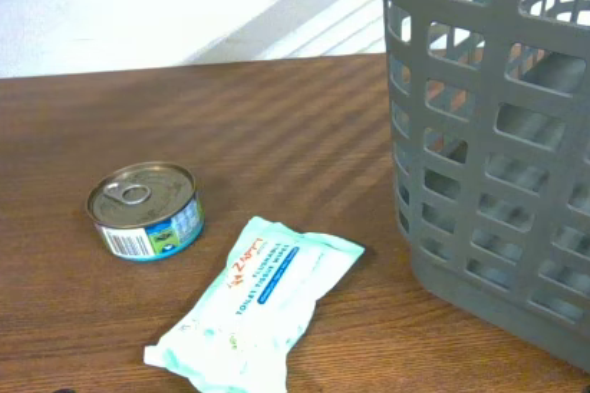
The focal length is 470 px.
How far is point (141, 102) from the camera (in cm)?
49.8
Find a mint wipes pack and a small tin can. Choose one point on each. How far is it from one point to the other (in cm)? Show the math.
Mint wipes pack: pixel (260, 304), depth ≈ 26.2 cm
Small tin can: pixel (145, 210), depth ≈ 31.8 cm
Offset in the image plane ≈ 10.6 cm
Depth offset = 31.8 - 26.2 = 5.6 cm
Straight-line distance = √(offset in the image plane² + depth offset²) = √(10.6² + 5.6²) = 12.0 cm
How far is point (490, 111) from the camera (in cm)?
18.2
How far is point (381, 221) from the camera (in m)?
0.35
